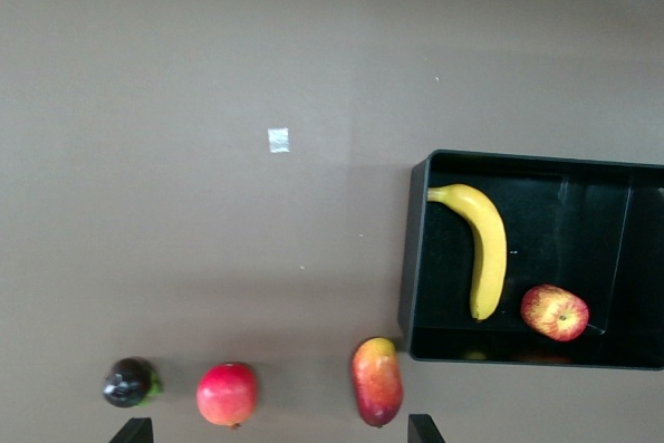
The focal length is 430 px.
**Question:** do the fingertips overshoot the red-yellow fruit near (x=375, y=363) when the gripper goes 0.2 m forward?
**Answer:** No.

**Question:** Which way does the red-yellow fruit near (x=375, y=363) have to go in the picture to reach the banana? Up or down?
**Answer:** Up.

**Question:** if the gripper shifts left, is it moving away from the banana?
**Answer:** Yes.

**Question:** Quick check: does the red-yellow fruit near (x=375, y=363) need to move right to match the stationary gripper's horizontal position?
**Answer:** No.

